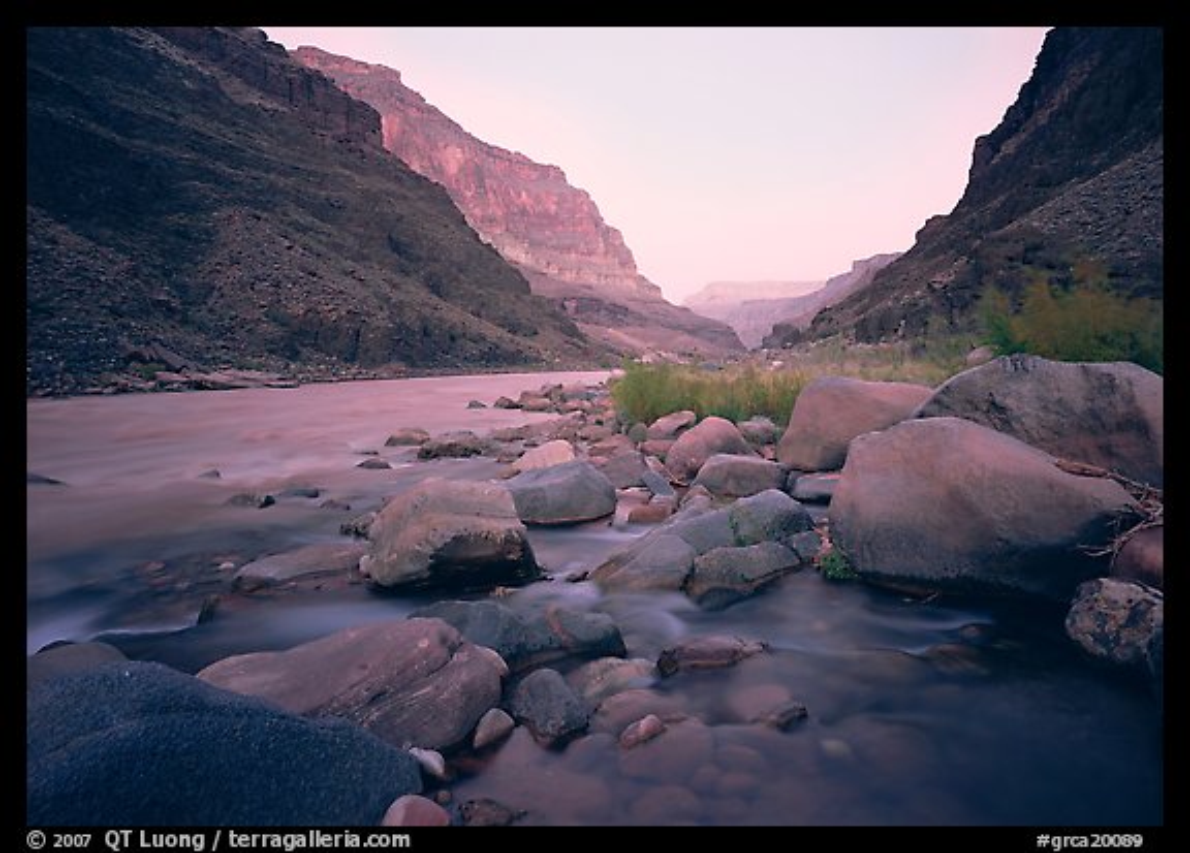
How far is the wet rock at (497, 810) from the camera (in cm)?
222.7
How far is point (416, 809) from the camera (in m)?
2.10
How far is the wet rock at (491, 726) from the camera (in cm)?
271.2
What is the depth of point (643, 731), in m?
2.69
